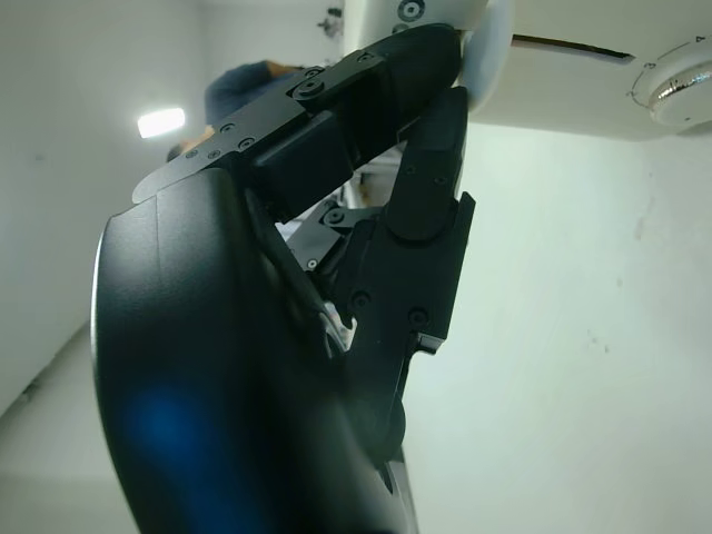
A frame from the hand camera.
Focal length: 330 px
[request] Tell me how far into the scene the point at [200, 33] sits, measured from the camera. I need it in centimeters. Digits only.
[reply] 328
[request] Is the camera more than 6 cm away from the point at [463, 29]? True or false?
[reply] true
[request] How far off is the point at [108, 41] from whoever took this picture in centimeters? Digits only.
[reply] 251
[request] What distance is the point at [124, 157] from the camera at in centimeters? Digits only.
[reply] 277
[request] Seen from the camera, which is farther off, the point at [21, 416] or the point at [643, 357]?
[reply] point at [21, 416]
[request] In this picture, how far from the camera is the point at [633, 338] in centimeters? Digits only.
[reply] 19
